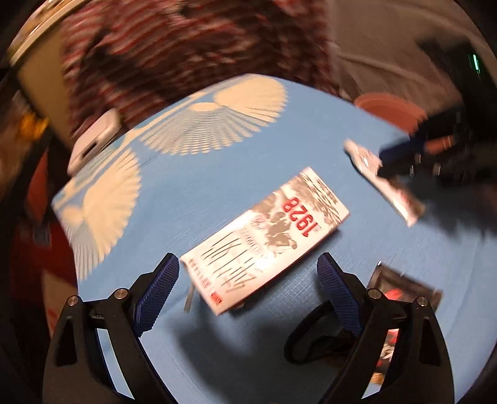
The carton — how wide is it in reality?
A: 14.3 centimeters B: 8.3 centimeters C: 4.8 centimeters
C
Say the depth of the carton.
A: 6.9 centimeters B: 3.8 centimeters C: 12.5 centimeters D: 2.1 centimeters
C
